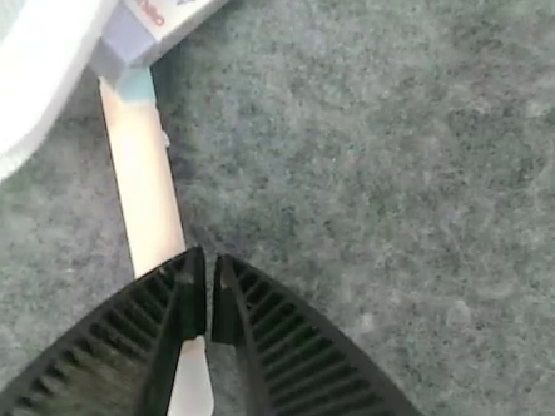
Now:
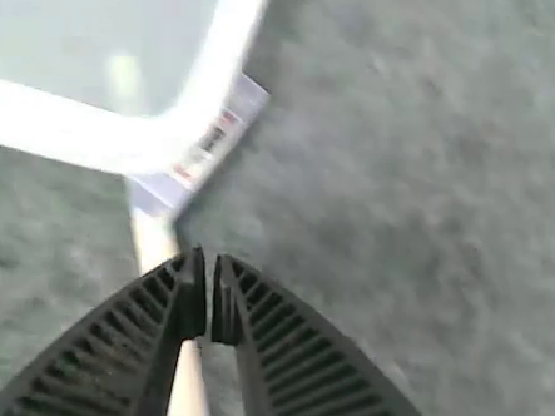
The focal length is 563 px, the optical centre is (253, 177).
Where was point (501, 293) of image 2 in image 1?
out of view
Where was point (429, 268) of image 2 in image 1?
[517, 168]
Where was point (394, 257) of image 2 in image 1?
[471, 149]
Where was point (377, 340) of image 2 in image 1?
[437, 258]
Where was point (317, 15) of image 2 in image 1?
out of view
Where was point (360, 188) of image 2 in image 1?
[434, 49]
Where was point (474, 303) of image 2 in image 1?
out of view
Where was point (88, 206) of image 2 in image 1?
hidden
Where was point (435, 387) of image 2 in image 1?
[506, 323]
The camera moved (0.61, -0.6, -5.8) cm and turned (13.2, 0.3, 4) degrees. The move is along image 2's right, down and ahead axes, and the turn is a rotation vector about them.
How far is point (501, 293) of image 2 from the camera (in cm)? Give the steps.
Match in image 1: out of view, so can't triangulate
Estimated depth ≈ 20.3 cm
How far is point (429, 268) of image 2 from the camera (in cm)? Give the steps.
Match in image 1: (517, 168)
Lens distortion: small
Without the rotation = (517, 168) rotated by (-13.2, -0.3, -4) degrees = (522, 280)
Parallax in x = 522 - 429 = 93 px
Pixels from centre = 522 - 253 = 269 px
Depth = (focal length * move right - pixels from centre * move ahead) / parallax = (563 * 0.61 - 269 * (-5.8)) / 93 = (343.43 - (-1560.2)) / 93 = 1903.63 / 93 = 20.5 cm
